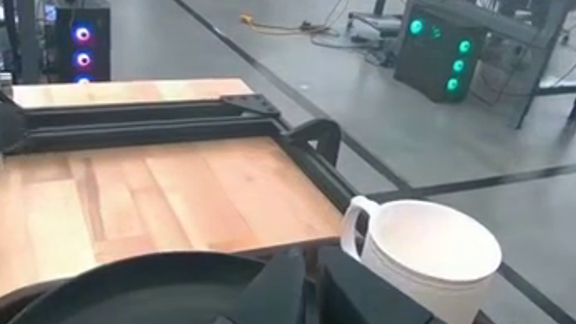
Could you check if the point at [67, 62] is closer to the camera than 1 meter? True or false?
False.
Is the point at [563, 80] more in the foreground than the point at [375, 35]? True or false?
True.
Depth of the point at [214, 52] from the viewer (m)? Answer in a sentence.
It's about 3.97 meters away.
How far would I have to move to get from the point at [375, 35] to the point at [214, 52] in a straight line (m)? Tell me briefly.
~1.53 meters
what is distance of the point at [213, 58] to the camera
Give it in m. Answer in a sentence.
The camera is 3.81 meters from the point at [213, 58].
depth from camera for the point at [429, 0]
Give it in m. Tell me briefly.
About 3.79 meters.
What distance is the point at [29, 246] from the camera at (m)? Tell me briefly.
Close to 0.42 meters.
